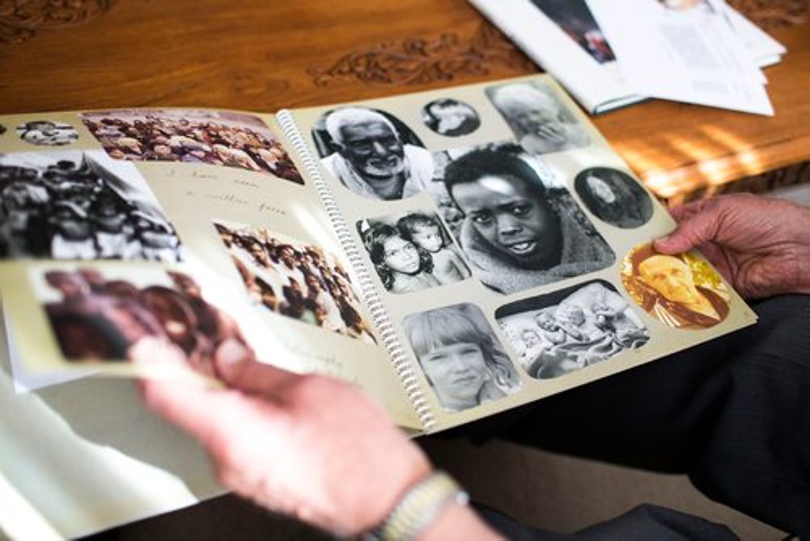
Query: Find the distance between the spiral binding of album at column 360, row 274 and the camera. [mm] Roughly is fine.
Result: As far as I can tell, the spiral binding of album at column 360, row 274 is 798 mm from the camera.
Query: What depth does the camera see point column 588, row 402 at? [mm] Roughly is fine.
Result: Relative to the camera, point column 588, row 402 sits at a depth of 945 mm.
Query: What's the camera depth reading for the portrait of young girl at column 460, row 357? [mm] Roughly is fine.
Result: As far as I can tell, the portrait of young girl at column 460, row 357 is 779 mm from the camera.
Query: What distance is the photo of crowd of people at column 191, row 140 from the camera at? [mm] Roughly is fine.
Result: In this image, the depth of the photo of crowd of people at column 191, row 140 is roughly 808 mm.
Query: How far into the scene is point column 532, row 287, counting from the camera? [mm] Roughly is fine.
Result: Along the camera's viewing axis, point column 532, row 287 is 829 mm out.
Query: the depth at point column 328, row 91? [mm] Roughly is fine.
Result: The depth of point column 328, row 91 is 938 mm.
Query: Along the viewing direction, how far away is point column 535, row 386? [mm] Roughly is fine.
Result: In this image, the depth of point column 535, row 386 is roughly 780 mm.
